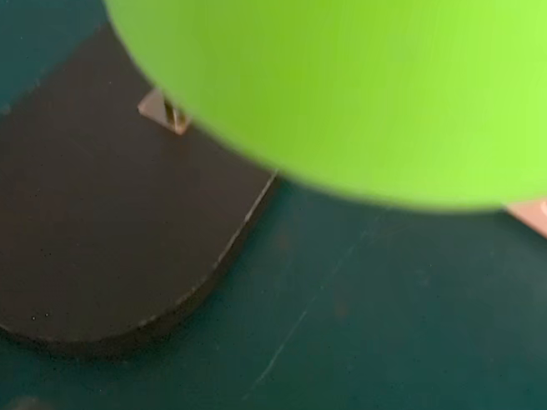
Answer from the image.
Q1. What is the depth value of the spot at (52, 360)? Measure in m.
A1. 0.229 metres

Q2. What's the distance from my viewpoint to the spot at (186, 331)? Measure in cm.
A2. 23.4 centimetres

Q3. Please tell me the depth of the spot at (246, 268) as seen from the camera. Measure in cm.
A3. 24.7 centimetres

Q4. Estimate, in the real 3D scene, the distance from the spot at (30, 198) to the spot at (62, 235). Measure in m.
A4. 0.022 metres

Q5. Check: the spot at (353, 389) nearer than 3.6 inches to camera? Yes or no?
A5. No

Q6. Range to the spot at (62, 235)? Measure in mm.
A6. 234 millimetres

